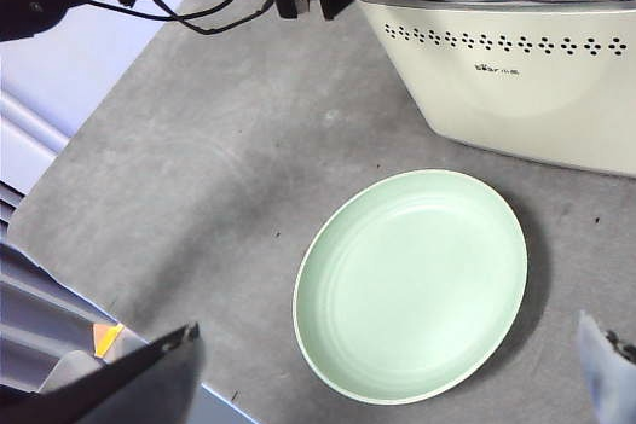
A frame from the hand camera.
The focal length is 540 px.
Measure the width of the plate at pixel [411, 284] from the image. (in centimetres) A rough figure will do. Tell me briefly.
I'd put it at 20 centimeters.
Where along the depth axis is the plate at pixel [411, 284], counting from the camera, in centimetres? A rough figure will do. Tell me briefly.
Its depth is about 44 centimeters.
